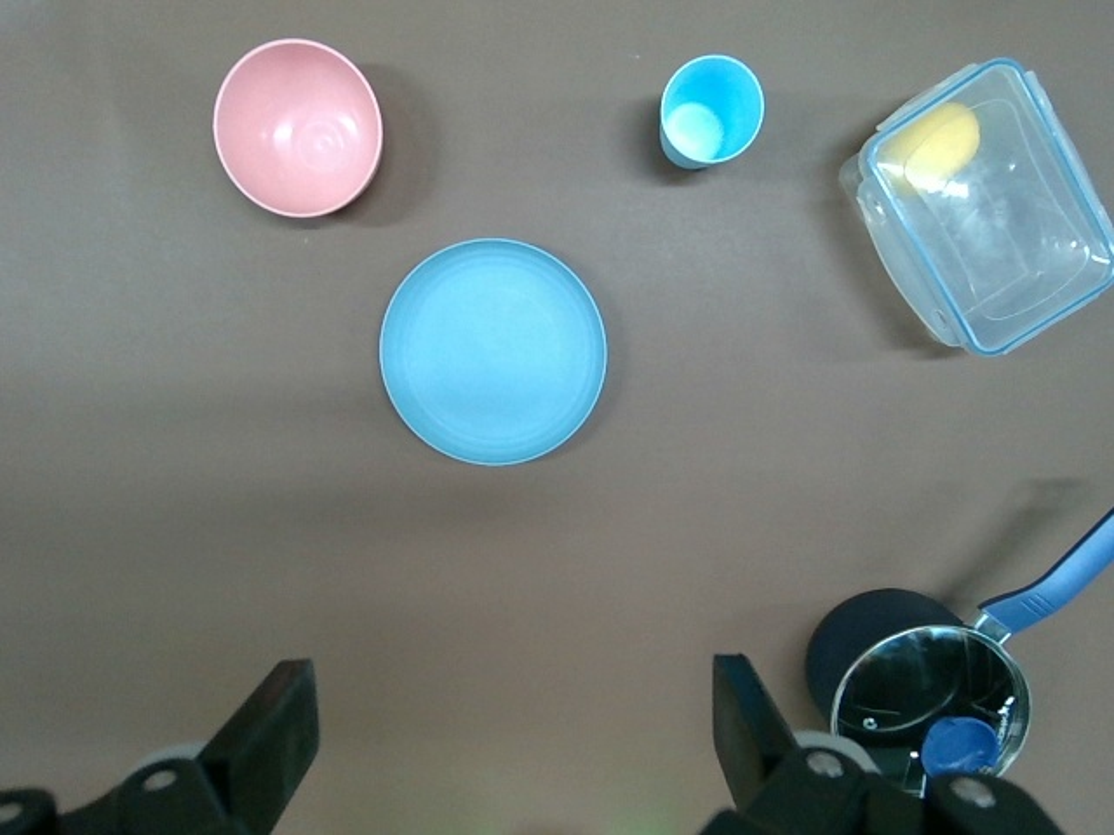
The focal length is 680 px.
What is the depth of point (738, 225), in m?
0.588
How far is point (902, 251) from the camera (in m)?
0.532
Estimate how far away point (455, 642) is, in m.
0.661
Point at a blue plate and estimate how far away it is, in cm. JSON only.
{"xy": [495, 350], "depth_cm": 61.1}
